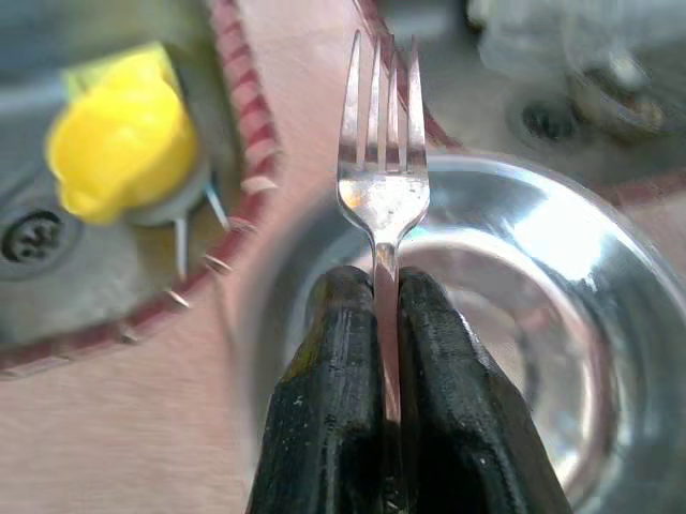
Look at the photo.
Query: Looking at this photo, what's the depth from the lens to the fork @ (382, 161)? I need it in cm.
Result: Roughly 12 centimetres.
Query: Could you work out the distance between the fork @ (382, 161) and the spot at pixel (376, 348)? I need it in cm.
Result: Around 6 centimetres.
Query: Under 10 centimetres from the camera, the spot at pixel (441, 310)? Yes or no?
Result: yes
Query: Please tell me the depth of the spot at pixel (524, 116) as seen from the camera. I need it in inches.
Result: Depth: 16 inches.
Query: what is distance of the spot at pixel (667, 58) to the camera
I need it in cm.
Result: Roughly 41 centimetres.
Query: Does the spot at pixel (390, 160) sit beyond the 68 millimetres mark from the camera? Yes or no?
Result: yes
